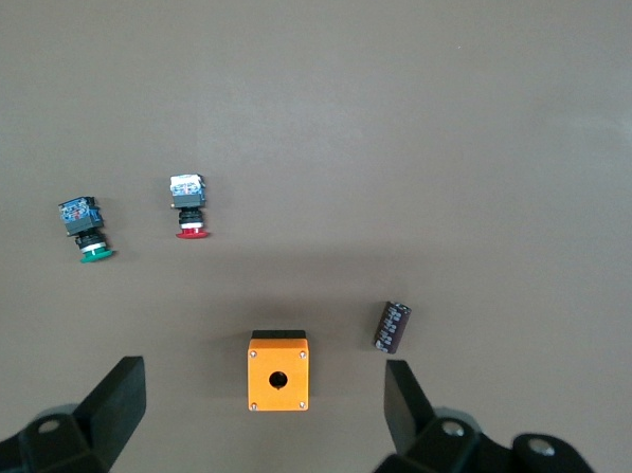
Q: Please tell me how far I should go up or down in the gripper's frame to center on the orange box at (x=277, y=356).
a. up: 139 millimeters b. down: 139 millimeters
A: b
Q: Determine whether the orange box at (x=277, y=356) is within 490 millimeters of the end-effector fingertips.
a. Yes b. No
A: a
